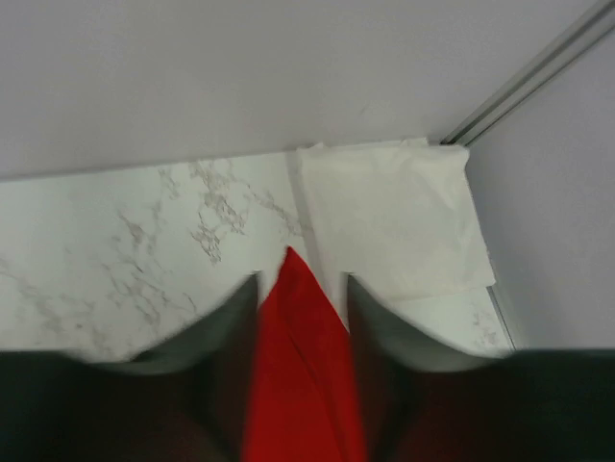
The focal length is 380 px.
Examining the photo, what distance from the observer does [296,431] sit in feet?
1.311

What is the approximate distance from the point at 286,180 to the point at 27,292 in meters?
0.327

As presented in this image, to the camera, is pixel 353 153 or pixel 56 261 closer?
pixel 56 261

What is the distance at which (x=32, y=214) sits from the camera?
1.365 feet

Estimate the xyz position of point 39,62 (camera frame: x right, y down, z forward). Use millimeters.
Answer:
(-207, -132, 289)

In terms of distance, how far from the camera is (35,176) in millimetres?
424

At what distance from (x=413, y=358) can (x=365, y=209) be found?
454 mm

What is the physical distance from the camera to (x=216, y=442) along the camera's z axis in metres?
0.074

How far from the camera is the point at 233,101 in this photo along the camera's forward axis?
395 mm

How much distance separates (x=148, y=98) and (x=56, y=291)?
22.6 centimetres

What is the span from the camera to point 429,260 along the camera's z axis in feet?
1.718

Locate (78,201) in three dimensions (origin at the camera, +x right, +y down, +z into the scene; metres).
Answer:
(-0.266, -0.035, 0.435)

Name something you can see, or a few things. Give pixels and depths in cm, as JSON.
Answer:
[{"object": "folded cream-white t-shirt", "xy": [385, 213], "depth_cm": 52.5}]

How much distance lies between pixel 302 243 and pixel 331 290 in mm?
74

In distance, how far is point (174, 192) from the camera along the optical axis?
47.1 cm

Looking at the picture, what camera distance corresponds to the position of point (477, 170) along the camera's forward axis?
1.974ft

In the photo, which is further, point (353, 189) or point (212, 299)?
point (353, 189)

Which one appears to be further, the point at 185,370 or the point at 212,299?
the point at 212,299
